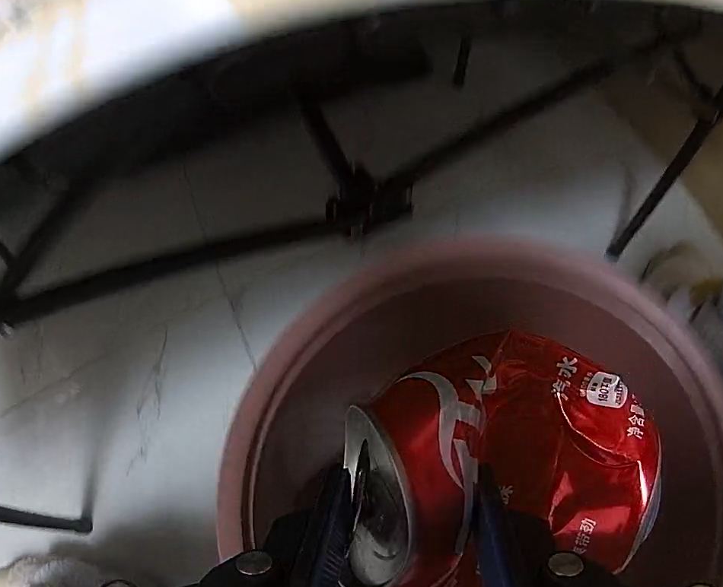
<question>Depth-wise, the surface at <495, 122> or the surface at <598, 135>: which comes first?</question>
<answer>surface at <495, 122></answer>
<question>How far away from the viewer does the surface at <354, 468> sit in centimeters? Roughly is fine. Just the number.</question>
<answer>11</answer>
<question>Tell which is farther away: the surface at <600, 97> or the surface at <705, 216>.</question>
<answer>surface at <600, 97></answer>
